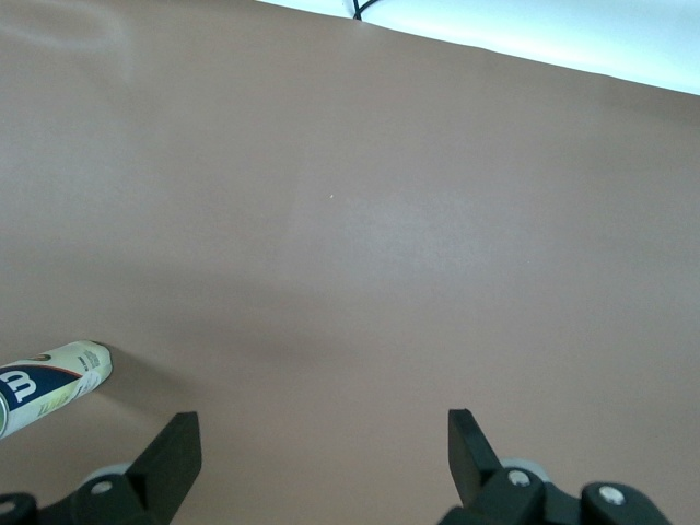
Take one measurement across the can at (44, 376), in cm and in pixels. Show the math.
Real span ≈ 6.8 cm
Edge pixels: (34, 357), (61, 406)
Span in pixels = √((61 - 34)² + (406 - 357)²) = 56 px
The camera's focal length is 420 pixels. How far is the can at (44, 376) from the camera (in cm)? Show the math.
Depth = focal length × real span / span in pixels = 420 × 6.8 / 56 = 51.0 cm
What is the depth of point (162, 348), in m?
0.63
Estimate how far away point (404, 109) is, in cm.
63.2
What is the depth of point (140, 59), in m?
0.63
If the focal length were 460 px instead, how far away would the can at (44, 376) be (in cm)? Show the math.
Depth = focal length × real span / span in pixels = 460 × 6.8 / 56 = 55.9 cm
